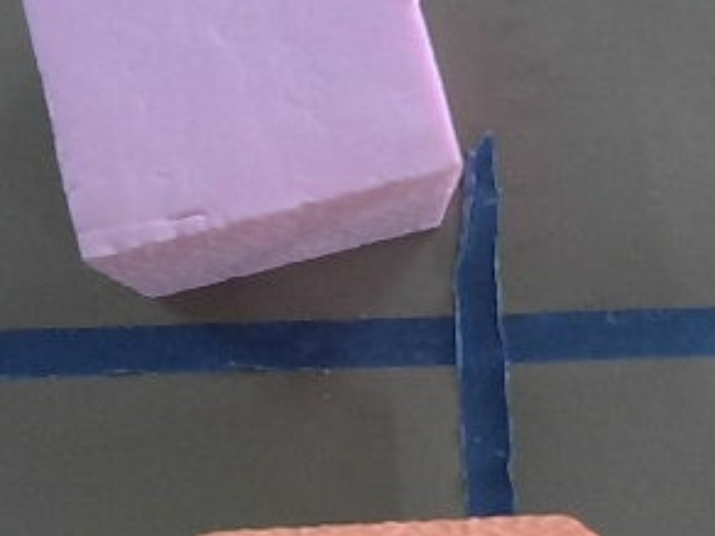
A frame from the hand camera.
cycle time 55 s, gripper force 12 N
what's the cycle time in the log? 55 s
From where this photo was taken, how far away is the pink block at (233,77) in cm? 17.1
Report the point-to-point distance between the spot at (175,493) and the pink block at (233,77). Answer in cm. 8.9
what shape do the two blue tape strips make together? A cross
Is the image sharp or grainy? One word Grainy
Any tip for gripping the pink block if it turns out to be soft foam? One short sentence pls Close slowly on two opposite sides with light force so it doesn't get dented.
